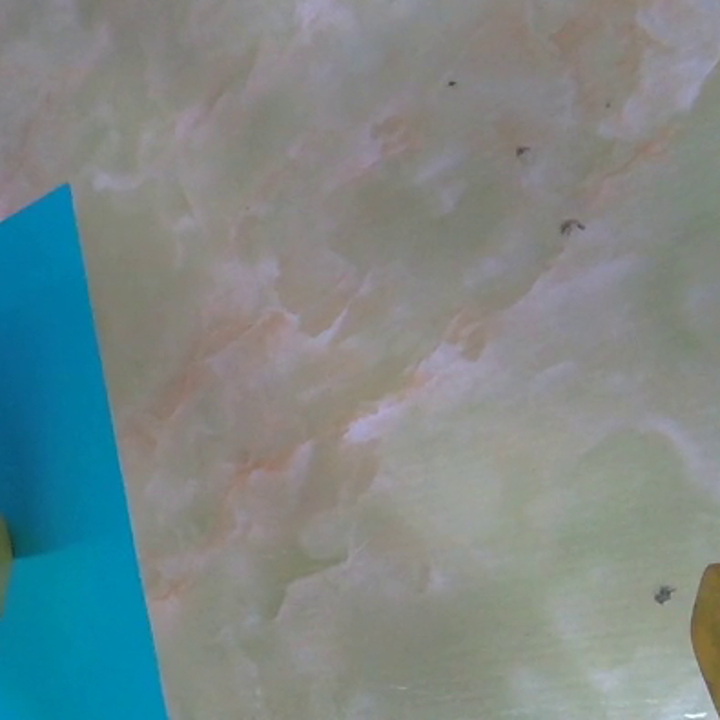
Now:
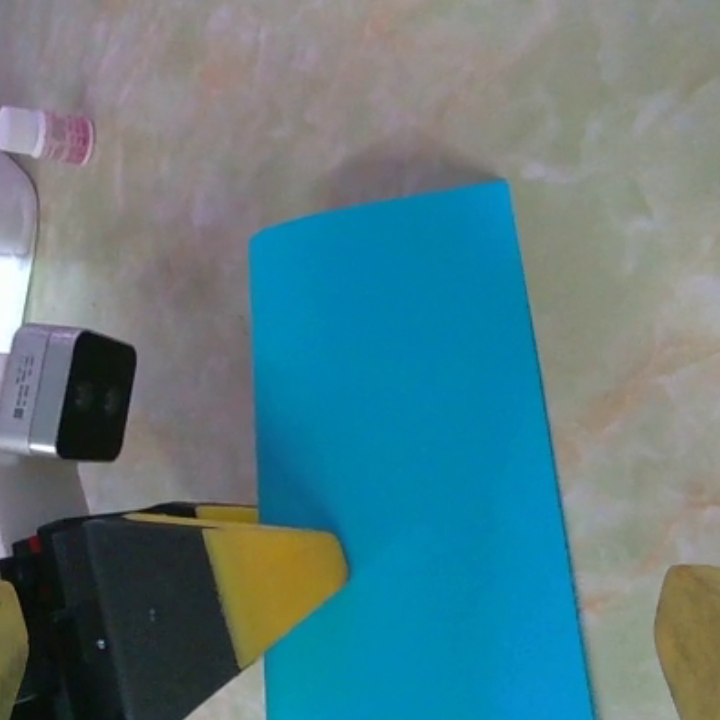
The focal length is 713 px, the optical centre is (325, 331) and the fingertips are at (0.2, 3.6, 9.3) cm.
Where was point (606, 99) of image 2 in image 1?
[153, 112]
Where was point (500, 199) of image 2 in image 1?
[65, 206]
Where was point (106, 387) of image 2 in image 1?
out of view
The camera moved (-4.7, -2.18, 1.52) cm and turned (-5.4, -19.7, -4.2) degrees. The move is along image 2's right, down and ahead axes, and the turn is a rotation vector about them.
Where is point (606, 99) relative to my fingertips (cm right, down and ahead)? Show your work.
In image 1: (153, 112)
Lens distortion: small
With the camera's turn undone = (153, 112) rotated by (5.4, 19.7, 4.2) degrees = (419, 37)
Disparity in x = 419 - 606 = -187 px
Pixels from centre = 419 - 325 = 94 px
Depth = (focal length * move right - pixels from centre * move ahead) / disparity = (713 * (-4.7) - 94 * 1.52) / (-187) = (-3351.1 - 142.88) / (-187) = -3493.98 / (-187) = 18.7 cm
Right of the camera = (x - centre x) * depth / focal length = (606 - 325) * 18.7 / 713 = 7.4 cm
Down from the camera = (y - centre y) * depth / focal length = (99 - 331) * 18.7 / 713 = -6.1 cm
From the fingertips = (right, down, depth) - fingertips = (7.4, -6.1, 18.7) - (0.2, 3.6, 9.3) = (7.2, -9.7, 9.4) cm
Between the fingers? no
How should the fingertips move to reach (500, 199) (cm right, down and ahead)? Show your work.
In image 1: (65, 206)
Lens distortion: small
With the camera's turn undone = (65, 206) rotated by (5.4, 19.7, 4.2) degrees = (330, 135)
Disparity in x = 330 - 500 = -170 px
Pixels from centre = 330 - 325 = 5 px
Depth = (focal length * move right - pixels from centre * move ahead) / disparity = (713 * (-4.7) - 5 * 1.52) / (-170) = (-3351.1 - 7.6) / (-170) = -3358.7 / (-170) = 19.8 cm
Right of the camera = (x - centre x) * depth / focal length = (500 - 325) * 19.8 / 713 = 4.9 cm
Down from the camera = (y - centre y) * depth / focal length = (199 - 331) * 19.8 / 713 = -3.7 cm
From the fingertips = (right, down, depth) - fingertips = (4.9, -3.7, 19.8) - (0.2, 3.6, 9.3) = (4.7, -7.3, 10.5) cm
Between the fingers? no
